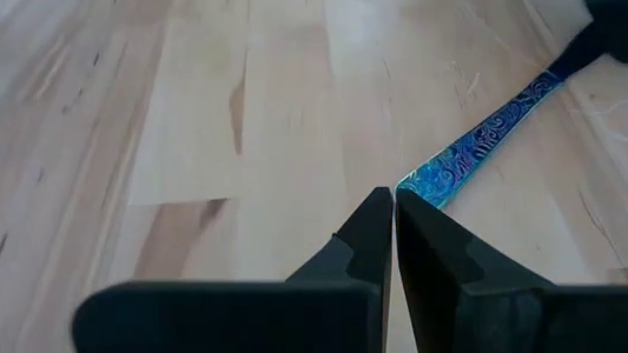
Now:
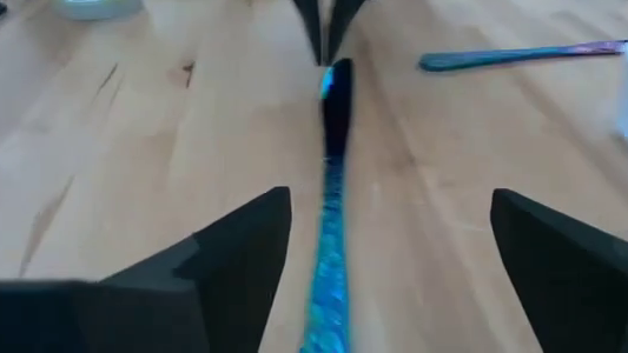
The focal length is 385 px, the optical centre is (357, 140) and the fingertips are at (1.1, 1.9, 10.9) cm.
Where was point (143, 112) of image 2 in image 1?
[284, 5]
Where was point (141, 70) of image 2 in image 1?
out of view
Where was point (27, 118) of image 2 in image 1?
[175, 3]
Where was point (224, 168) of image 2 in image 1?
[385, 70]
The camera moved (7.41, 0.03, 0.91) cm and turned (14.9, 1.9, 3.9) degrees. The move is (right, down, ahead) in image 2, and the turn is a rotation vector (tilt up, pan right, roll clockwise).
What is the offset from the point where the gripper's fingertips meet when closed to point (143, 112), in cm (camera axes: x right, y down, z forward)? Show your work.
In image 1: (284, 5)
Lens distortion: small
With the camera's turn undone = (284, 5) rotated by (-14.9, -1.9, -3.9) degrees = (269, 115)
Shift in x = 269 - 143 = 126 px
Pixels from centre = 269 - 357 = -88 px
Depth = (focal length * move right - pixels from centre * move ahead) / shift = (385 * 7.41 - (-88) * 0.91) / 126 = (2852.85 - (-80.08)) / 126 = 2932.93 / 126 = 23.3 cm
Right of the camera = (x - centre x) * depth / focal length = (143 - 357) * 23.3 / 385 = -13.0 cm
Down from the camera = (y - centre y) * depth / focal length = (112 - 140) * 23.3 / 385 = -1.7 cm
From the fingertips = (right, down, depth) - fingertips = (-13.0, -1.7, 23.3) - (1.1, 1.9, 10.9) = (-14.1, -3.6, 12.4) cm
Between the fingers? no
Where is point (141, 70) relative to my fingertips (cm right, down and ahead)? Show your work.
In image 1: out of view, so can't triangulate
Estimated depth: about 26.3 cm
Right of the camera: about -14.9 cm
Down from the camera: about -4.9 cm
From the fingertips = (right, down, depth) - fingertips = (-14.9, -4.9, 26.3) - (1.1, 1.9, 10.9) = (-16.0, -6.8, 15.4) cm
Between the fingers? no
